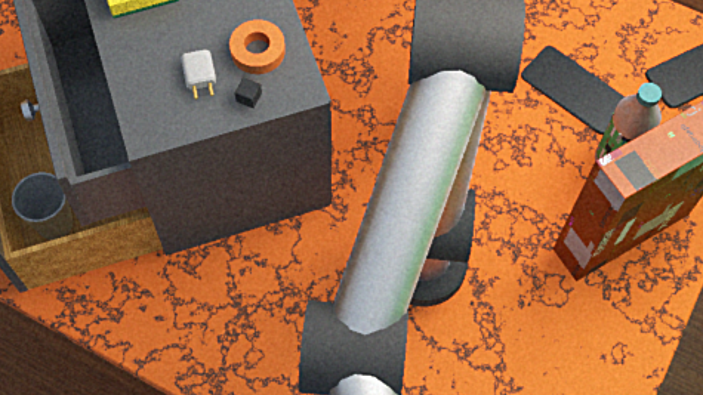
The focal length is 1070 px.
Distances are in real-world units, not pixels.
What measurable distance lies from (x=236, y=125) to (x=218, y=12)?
16.3 cm

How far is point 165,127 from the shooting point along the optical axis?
4.135ft

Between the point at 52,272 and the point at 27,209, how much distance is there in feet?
0.32

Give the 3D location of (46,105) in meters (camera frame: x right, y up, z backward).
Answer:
(-0.367, 0.111, -1.279)

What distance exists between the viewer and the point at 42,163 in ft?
5.13

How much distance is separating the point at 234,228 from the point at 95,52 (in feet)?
1.02

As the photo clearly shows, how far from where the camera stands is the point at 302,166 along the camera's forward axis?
1.41 m

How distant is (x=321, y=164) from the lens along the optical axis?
142.0 cm

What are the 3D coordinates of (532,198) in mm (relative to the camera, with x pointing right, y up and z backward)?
(263, -2, -1559)

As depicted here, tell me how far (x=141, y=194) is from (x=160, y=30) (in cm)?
20.8

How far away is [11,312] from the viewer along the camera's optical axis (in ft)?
7.49

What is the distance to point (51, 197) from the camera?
59.33 inches

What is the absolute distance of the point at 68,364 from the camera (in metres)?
2.24

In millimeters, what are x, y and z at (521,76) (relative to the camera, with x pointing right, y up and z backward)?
(262, 187, -1639)

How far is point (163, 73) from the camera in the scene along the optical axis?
129.2 centimetres

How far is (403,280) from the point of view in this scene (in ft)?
3.42
